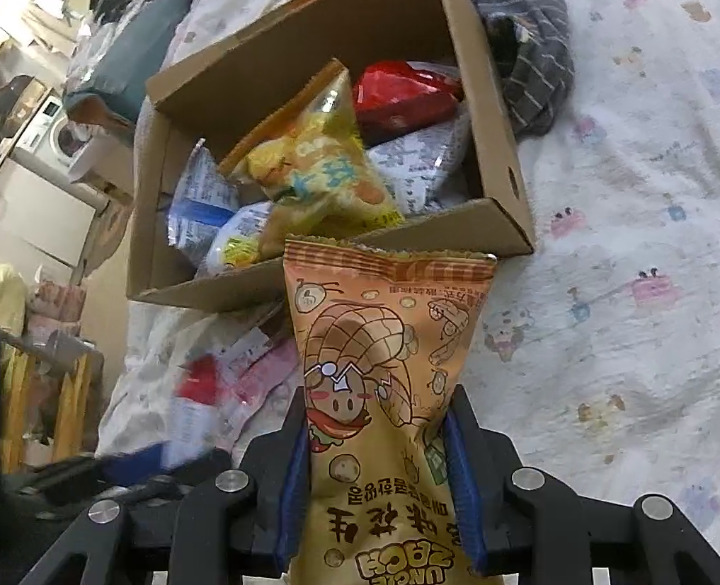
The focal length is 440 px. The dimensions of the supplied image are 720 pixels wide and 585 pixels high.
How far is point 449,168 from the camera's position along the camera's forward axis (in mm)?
220

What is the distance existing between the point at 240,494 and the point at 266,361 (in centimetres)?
23.8

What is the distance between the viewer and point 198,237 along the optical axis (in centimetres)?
30.2

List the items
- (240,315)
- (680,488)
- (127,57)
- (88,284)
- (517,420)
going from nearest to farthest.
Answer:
(680,488) < (517,420) < (240,315) < (127,57) < (88,284)

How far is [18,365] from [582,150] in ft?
6.34

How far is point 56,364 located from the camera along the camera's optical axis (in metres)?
1.37

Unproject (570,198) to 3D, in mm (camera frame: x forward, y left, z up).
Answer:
(233, -125, 56)

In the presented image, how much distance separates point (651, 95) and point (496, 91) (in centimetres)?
10.6

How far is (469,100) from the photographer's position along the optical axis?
177 millimetres

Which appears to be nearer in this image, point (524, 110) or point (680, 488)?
point (680, 488)

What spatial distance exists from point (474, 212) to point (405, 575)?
14.0 centimetres

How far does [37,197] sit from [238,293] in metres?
2.70

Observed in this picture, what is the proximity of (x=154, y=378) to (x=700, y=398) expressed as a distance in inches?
16.95

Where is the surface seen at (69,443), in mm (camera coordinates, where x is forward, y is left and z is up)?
(1218, 1028, -528)

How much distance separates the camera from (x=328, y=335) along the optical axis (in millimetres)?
101

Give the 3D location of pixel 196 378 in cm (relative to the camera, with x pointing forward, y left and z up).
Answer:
(33.8, 13.5, -7.0)

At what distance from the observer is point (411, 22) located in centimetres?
26.7

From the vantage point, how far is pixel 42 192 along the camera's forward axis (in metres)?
2.14

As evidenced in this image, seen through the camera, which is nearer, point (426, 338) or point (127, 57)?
point (426, 338)

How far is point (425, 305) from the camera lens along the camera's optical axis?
0.337 feet

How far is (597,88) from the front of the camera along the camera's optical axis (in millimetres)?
243

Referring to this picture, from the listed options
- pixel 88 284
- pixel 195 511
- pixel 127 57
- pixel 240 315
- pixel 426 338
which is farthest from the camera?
pixel 88 284

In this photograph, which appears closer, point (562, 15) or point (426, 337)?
point (426, 337)
